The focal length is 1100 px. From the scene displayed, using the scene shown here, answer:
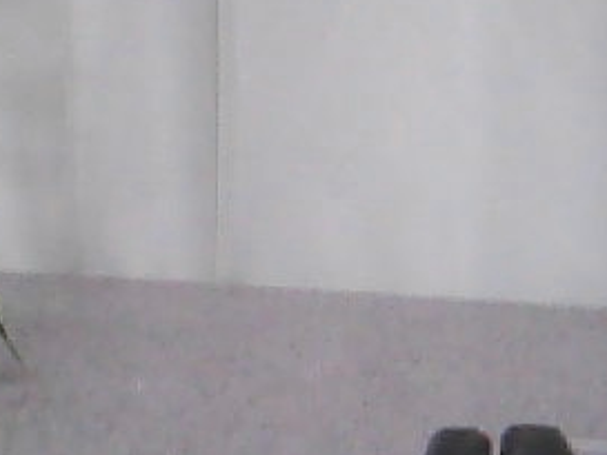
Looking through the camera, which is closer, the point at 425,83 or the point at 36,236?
the point at 425,83

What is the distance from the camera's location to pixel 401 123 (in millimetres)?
621

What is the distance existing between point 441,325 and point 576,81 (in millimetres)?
157

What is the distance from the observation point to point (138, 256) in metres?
0.66

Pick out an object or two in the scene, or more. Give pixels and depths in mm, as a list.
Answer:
- worktop (90, 431): 476 mm

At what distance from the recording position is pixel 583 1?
1.937 ft

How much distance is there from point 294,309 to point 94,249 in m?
0.13

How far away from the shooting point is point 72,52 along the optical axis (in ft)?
2.07

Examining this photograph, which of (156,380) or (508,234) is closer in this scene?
(156,380)

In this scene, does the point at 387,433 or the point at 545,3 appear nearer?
the point at 387,433

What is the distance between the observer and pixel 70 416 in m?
0.49

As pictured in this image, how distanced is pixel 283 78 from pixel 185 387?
19.0cm

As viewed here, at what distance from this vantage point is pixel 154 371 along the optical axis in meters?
0.54

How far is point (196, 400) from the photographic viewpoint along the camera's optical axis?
0.51 metres

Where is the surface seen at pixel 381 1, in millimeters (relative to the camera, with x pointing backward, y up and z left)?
(-603, 125, -43)

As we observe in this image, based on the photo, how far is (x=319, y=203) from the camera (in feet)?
2.09

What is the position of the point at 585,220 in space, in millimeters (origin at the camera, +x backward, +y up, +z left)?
(-624, 4, -164)

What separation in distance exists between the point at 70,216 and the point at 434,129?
0.22 m
